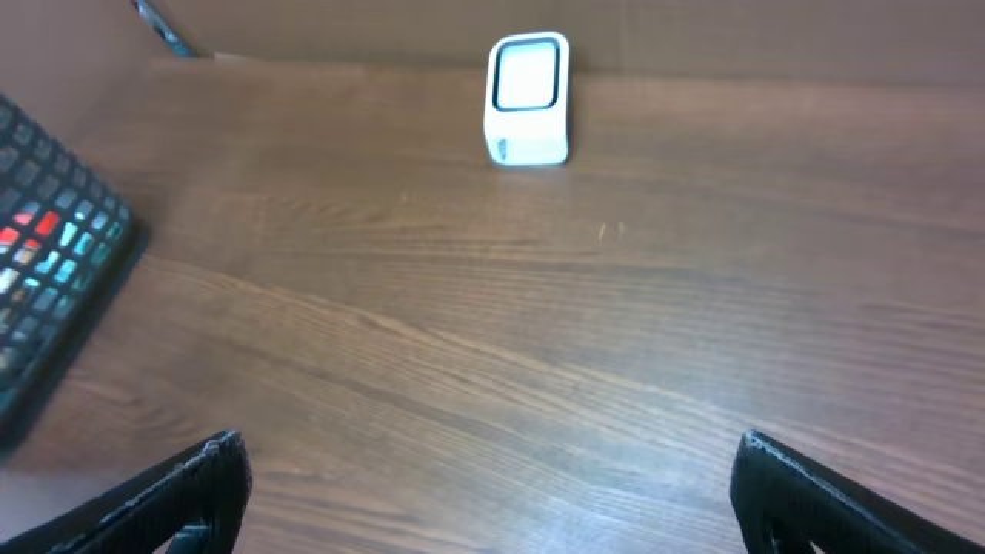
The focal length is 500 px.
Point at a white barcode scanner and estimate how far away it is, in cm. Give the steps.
Position in the image: (525, 125)
Opposite edges: (526, 34), (526, 165)
Apparent span = 165 - 34 = 131 px
True span: about 14.1 cm
Depth = focal length * true span / apparent span = 500 * 14.1 / 131 = 53.8 cm
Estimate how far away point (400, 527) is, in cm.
42.1
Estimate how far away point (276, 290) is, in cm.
58.2
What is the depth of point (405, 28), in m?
0.690
